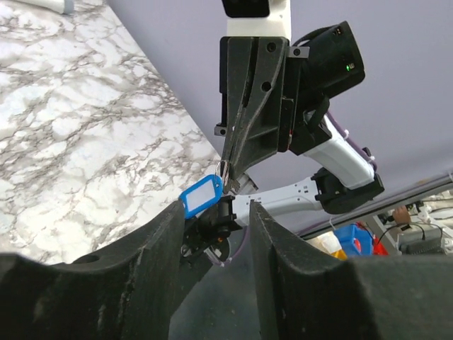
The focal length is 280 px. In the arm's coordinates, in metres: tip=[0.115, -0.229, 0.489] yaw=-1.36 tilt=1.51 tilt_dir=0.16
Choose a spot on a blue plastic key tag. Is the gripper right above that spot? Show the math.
Blue plastic key tag: at (203, 194)
Where the gripper would land: (33, 315)
Offset right in the image: about 0.019 m
Offset up in the image: about 0.035 m
Image right, in the arm's axes = (cos(yaw), sin(yaw)) = (cos(-1.36), sin(-1.36)) = (0.209, -0.978)
Image up, in the arm's axes = (-sin(yaw), cos(yaw)) = (0.978, 0.209)
Move = offset right * image right + offset up * image up = 0.019 * (0.209, -0.978) + 0.035 * (0.978, 0.209) = (0.038, -0.011) m
New position = tip + move = (0.115, -0.229) + (0.038, -0.011) = (0.153, -0.240) m
Distance to move = sqrt(0.038^2 + (-0.011)^2) = 0.040 m
Lined up (within 0.02 m)? 0.040 >= 0.02, so no
